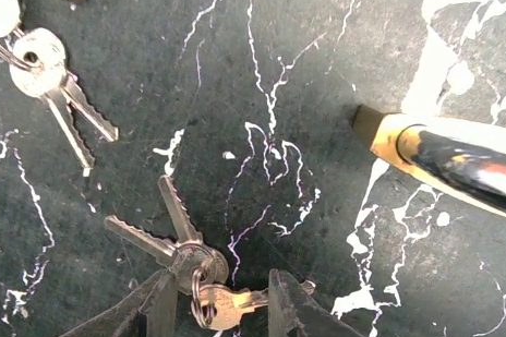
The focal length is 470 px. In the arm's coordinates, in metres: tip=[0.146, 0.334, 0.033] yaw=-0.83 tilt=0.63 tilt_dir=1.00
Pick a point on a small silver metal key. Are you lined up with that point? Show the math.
Small silver metal key: at (183, 255)
Where the gripper would land, going straight down: (229, 262)
Error right in the image ≈ -0.016 m
Error up in the image ≈ 0.002 m
Image right, in the arm's axes = (cos(yaw), sin(yaw)) = (cos(-0.83), sin(-0.83)) = (0.675, -0.738)
Image up, in the arm's axes = (-sin(yaw), cos(yaw)) = (0.738, 0.675)
Move = error right × image right + error up × image up = -0.016 × (0.675, -0.738) + 0.002 × (0.738, 0.675) = (-0.009, 0.013) m
New position = tip + move = (0.146, 0.334) + (-0.009, 0.013) = (0.137, 0.347) m
Distance to move = √((-0.009)² + 0.013²) = 0.016 m
Lined up (within 0.02 m)? 0.016 < 0.02, so yes
